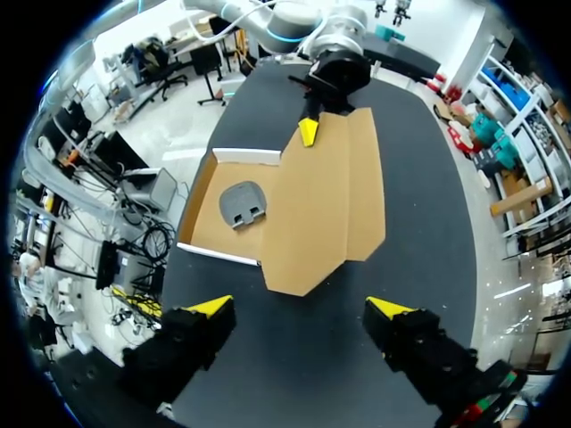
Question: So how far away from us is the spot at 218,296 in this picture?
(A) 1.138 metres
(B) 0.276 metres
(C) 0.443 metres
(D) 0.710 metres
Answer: B

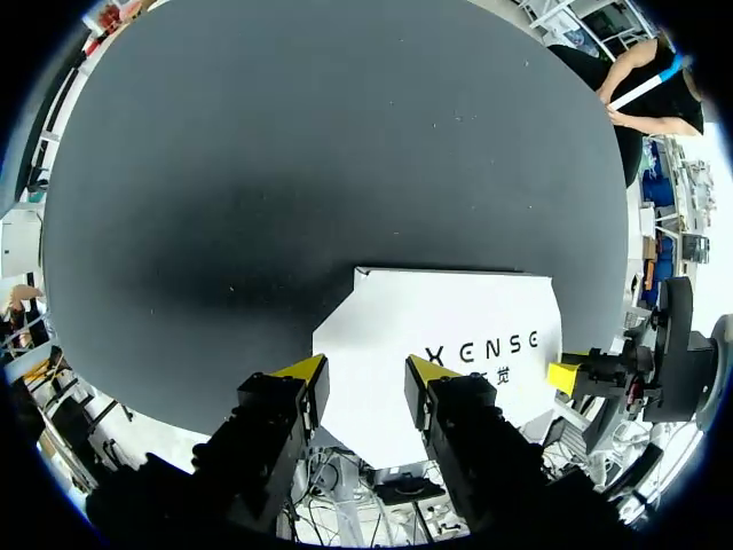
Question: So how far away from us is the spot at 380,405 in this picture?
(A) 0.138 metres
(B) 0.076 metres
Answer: A

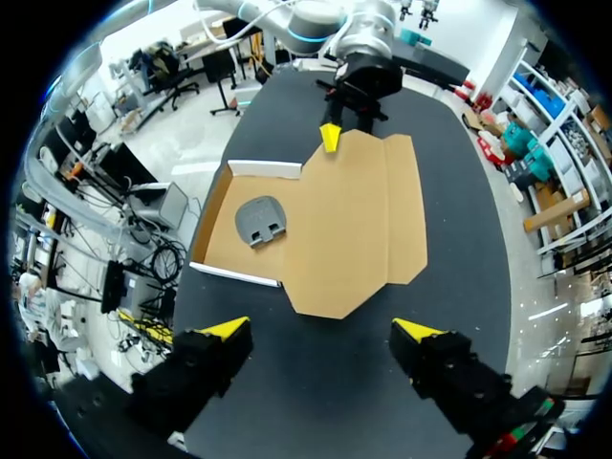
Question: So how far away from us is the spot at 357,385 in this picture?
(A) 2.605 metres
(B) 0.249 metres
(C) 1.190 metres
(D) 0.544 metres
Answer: B

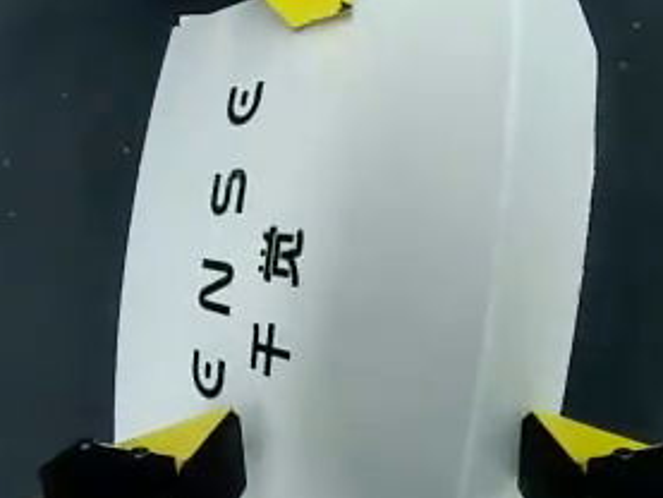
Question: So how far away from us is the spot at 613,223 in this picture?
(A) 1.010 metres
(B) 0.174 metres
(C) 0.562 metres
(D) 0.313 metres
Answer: B

